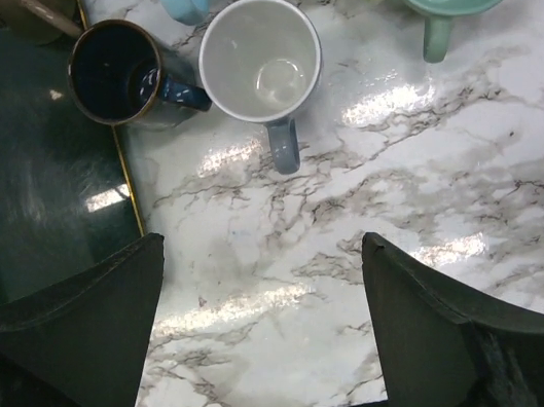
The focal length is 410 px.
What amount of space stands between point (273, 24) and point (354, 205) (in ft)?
0.468

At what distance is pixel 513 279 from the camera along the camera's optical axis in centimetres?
29.0

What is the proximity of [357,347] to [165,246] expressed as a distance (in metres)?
0.175

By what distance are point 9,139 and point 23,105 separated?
3.3cm

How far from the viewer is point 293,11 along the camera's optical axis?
0.703 ft

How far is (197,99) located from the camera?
25.1 cm

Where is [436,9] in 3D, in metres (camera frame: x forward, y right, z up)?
(0.227, 0.095, 0.112)

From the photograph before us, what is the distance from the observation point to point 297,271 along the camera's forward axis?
319mm

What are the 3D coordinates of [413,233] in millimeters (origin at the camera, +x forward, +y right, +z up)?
(300, 106, -23)

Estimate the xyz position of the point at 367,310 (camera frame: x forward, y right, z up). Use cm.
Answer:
(31.2, 7.4, -8.3)

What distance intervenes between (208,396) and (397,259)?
28.8 cm

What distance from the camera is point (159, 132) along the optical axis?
1.077 ft

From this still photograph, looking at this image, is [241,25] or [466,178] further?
[466,178]

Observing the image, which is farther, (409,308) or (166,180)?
(166,180)

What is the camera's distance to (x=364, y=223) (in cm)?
30.6

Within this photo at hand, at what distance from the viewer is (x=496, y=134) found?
28.2cm

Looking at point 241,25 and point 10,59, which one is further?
point 10,59

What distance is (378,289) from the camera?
123 millimetres

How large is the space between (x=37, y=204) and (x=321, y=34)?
10.98 inches

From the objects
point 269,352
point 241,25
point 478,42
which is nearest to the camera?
point 241,25

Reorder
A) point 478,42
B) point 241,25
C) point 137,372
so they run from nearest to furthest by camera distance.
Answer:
point 137,372 < point 241,25 < point 478,42

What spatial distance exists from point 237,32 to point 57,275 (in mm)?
265

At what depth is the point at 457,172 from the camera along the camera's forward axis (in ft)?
0.951
